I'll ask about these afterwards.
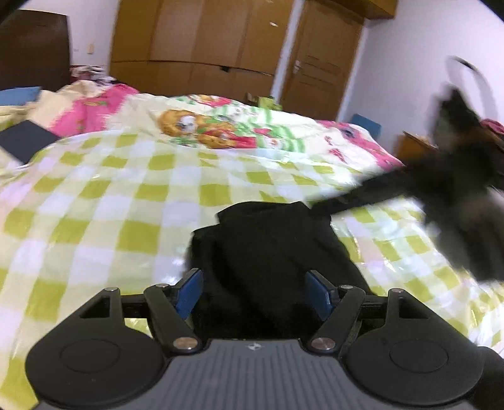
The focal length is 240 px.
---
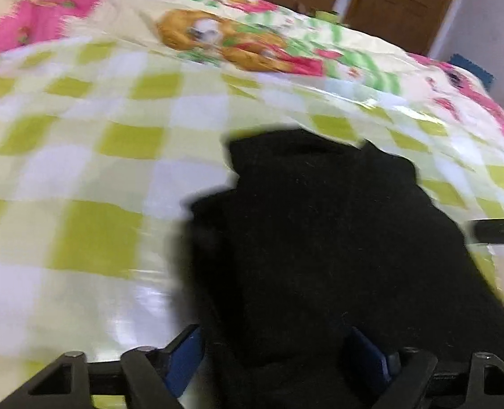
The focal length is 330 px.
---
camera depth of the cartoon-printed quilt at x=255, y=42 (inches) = 22.5
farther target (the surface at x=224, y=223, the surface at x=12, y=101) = surface at x=12, y=101
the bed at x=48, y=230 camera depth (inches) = 7.2
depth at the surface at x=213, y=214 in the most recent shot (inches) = 7.1
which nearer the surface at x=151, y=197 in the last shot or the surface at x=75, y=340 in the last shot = surface at x=75, y=340 in the last shot
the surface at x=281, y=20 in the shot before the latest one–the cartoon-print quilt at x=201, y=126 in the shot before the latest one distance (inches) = 74.1
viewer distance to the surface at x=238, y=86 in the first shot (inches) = 78.0
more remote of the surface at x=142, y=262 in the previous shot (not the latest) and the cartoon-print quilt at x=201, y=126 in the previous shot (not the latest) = cartoon-print quilt at x=201, y=126 in the previous shot (not the latest)
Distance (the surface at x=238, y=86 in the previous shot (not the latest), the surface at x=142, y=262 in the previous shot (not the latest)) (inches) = 85.5
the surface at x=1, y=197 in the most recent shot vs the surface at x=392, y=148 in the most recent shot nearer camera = surface at x=1, y=197 in the most recent shot
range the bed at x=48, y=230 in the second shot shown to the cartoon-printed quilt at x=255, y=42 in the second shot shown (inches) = 20.4
